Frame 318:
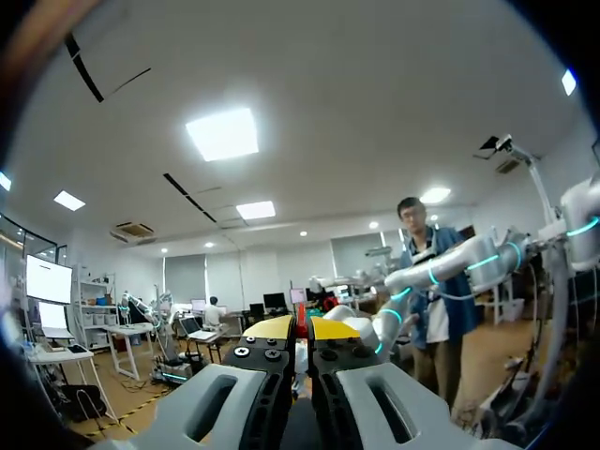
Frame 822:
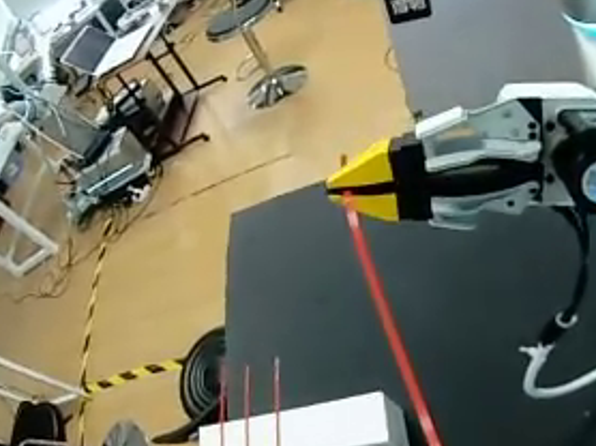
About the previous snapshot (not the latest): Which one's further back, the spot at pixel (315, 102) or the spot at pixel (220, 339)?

spot at pixel (220, 339)

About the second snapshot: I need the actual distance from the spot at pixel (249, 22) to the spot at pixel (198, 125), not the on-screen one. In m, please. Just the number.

0.86

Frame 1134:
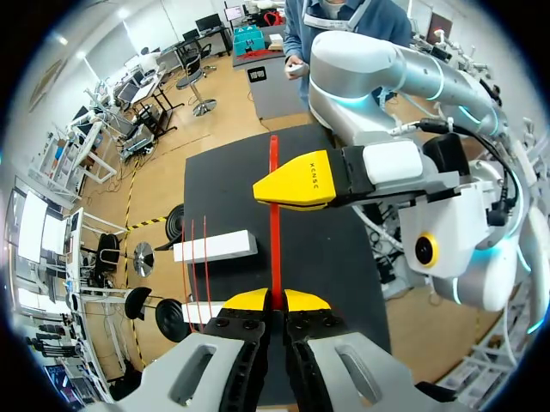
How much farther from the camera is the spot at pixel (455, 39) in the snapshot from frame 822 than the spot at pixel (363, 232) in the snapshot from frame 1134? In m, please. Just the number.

1.02

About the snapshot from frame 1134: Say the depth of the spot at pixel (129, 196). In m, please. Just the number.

1.80

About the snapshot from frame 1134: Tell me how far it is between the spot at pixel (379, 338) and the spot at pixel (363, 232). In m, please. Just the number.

0.42

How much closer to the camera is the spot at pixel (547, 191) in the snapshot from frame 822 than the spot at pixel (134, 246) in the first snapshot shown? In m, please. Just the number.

3.23

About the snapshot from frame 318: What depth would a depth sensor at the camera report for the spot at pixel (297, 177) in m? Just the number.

2.55

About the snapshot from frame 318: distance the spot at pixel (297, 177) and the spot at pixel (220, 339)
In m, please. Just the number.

4.37

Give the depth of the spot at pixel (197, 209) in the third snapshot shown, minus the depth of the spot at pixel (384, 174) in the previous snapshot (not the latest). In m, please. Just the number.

0.43

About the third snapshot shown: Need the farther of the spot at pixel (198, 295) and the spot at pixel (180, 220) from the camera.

spot at pixel (180, 220)

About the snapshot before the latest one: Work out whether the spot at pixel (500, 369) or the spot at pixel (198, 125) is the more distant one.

spot at pixel (198, 125)

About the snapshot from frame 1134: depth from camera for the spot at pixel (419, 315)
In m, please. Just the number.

1.02

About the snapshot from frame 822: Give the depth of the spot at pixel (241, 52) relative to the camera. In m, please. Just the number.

3.21

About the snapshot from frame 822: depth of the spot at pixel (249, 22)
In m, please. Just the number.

2.13

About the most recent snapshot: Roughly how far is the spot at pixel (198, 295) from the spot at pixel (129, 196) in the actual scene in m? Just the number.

2.12

